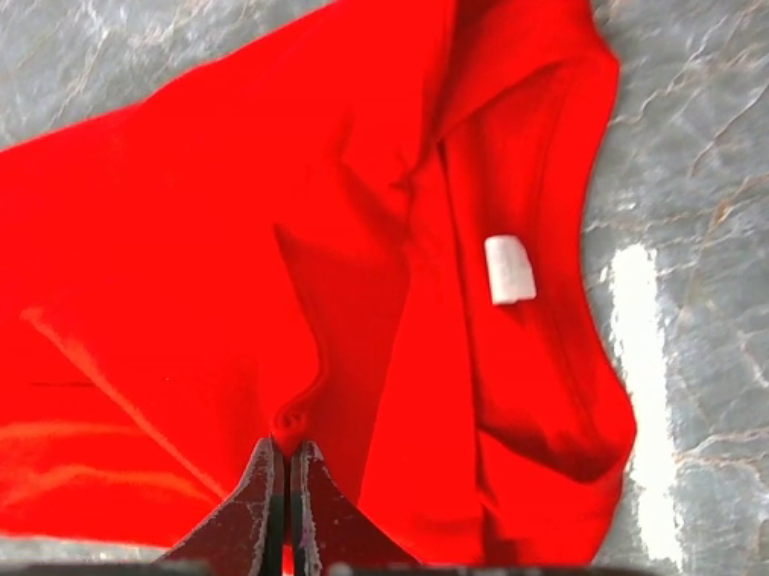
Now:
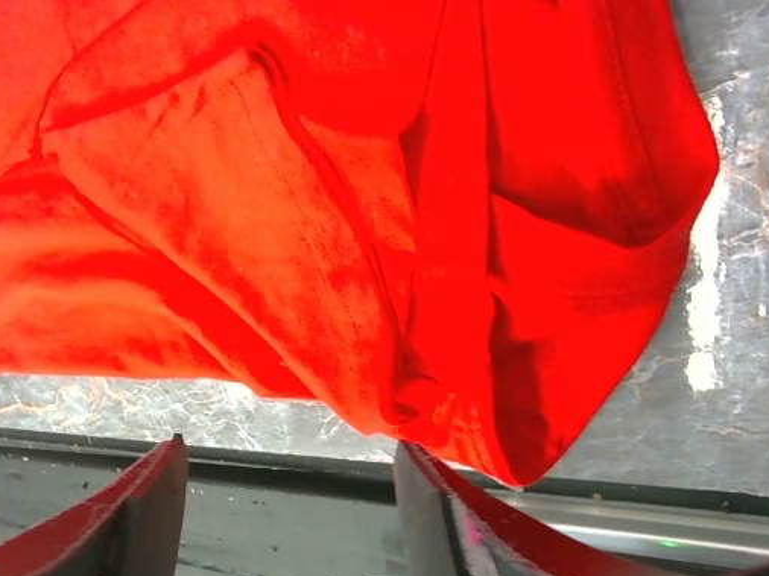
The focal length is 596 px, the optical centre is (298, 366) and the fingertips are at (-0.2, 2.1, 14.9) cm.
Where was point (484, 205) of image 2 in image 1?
[472, 438]
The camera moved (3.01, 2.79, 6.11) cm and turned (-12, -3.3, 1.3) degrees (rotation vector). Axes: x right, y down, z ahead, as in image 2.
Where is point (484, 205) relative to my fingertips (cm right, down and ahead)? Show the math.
Match in image 1: (472, 438)
Lens distortion: small
Without the rotation = (472, 438) rotated by (12, 3.3, -1.3) degrees = (510, 308)
Parallax in y = 308 - 205 = 103 px
Pixels from centre = 308 - 366 = -58 px
Depth = (focal length × move down - pixels from centre × move ahead) / parallax = (596 × 2.79 - (-58) × 6.11) / 103 = (1662.84 - (-354.38)) / 103 = 2017.22 / 103 = 19.6 cm
Right of the camera = (x - centre x) × depth / focal length = (484 - 298) × 19.6 / 596 = 6.1 cm
Down from the camera = (y - centre y) × depth / focal length = (205 - 366) × 19.6 / 596 = -5.3 cm
Offset = (right, down, depth) - fingertips = (6.1, -5.3, 19.6) - (-0.2, 2.1, 14.9) = (6.3, -7.4, 4.7) cm
If I closed now, would that point be between the fingertips? no
